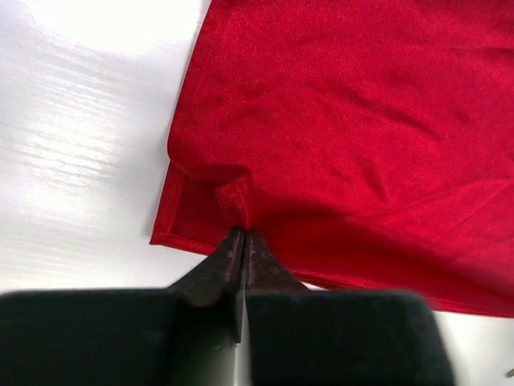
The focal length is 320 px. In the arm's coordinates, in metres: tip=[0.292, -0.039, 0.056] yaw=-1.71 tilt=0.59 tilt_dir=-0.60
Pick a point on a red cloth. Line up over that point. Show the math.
Red cloth: pixel (345, 128)
Spot straight below the gripper: (229, 200)
Gap right in the picture ~ 0.077 m
Gap up in the picture ~ 0.038 m
Picture right, in the arm's axes = (cos(yaw), sin(yaw)) = (cos(-1.71), sin(-1.71)) = (-0.139, -0.990)
Picture up, in the arm's axes = (-sin(yaw), cos(yaw)) = (0.990, -0.139)
Move = gap right * picture right + gap up * picture up = 0.077 * (-0.139, -0.990) + 0.038 * (0.990, -0.139) = (0.027, -0.082) m
New position = tip + move = (0.292, -0.039) + (0.027, -0.082) = (0.319, -0.121) m
Length of the move = sqrt(0.027**2 + (-0.082)**2) = 0.086 m
Lined up before moving (within 0.02 m)? 0.086 >= 0.02, so no
